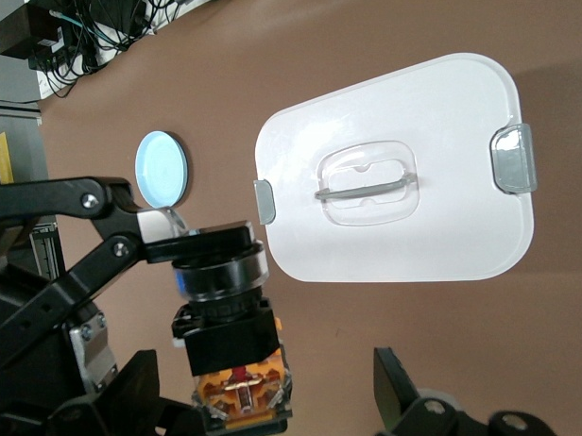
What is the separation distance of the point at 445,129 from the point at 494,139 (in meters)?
0.05

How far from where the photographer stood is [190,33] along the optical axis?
77.6 cm

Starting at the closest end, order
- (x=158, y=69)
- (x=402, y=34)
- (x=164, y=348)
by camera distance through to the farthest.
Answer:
(x=402, y=34) → (x=158, y=69) → (x=164, y=348)

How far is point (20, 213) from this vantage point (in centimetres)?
11.9

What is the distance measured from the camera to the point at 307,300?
68.6 centimetres

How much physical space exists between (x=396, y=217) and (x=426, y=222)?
0.03 meters

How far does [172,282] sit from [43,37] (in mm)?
746

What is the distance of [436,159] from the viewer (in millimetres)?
389

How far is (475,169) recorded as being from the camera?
368 mm

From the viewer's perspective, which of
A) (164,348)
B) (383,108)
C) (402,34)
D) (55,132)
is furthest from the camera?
(55,132)

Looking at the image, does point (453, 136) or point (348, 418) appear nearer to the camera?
point (453, 136)

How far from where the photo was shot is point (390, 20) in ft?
1.79

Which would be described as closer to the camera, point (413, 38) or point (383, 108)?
point (383, 108)

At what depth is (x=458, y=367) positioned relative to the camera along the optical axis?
21.58 inches

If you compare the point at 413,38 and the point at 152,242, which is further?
the point at 413,38

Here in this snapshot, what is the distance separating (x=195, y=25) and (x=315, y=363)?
0.73 metres

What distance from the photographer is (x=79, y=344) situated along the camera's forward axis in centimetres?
12.6

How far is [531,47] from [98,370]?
561 millimetres

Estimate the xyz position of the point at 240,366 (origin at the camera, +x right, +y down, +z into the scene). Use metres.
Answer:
(-0.018, 0.052, 0.127)

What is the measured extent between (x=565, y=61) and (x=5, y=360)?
0.58m

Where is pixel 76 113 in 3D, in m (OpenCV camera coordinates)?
(-0.635, -0.308, 1.073)

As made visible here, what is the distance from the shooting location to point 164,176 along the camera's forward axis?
33.66 inches

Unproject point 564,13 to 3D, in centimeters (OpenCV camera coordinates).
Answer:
(32.5, -24.3, 43.5)
